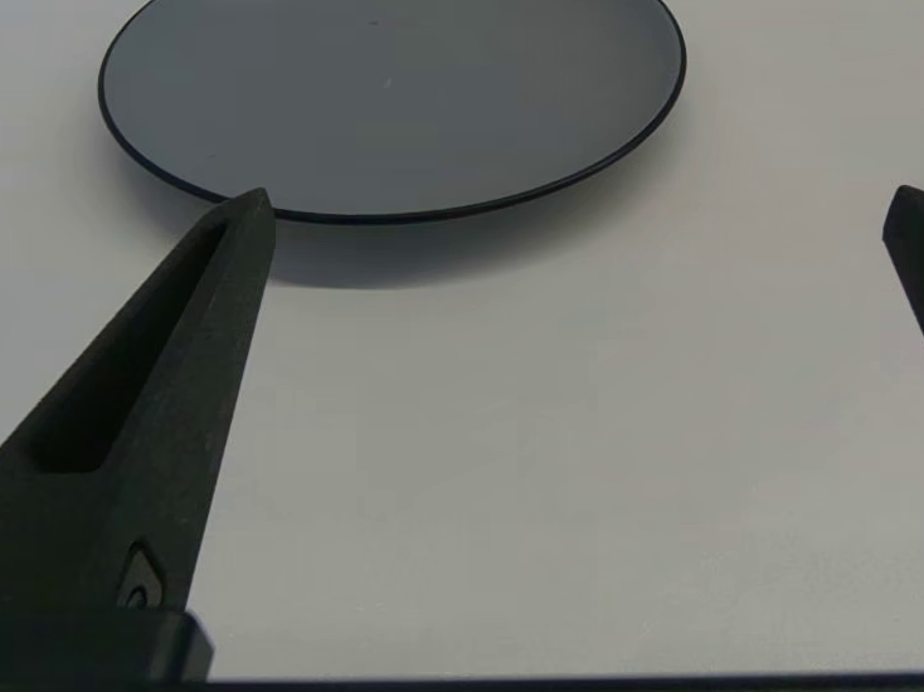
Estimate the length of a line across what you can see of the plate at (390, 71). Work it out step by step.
Physical size ~ 21.6 cm
Edges: (98, 84), (684, 65)
Size in the image = sqrt((684 - 98)**2 + (84 - 65)**2) = 586 px
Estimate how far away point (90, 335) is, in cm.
23.5
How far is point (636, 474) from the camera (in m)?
0.203
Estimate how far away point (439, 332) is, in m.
0.237
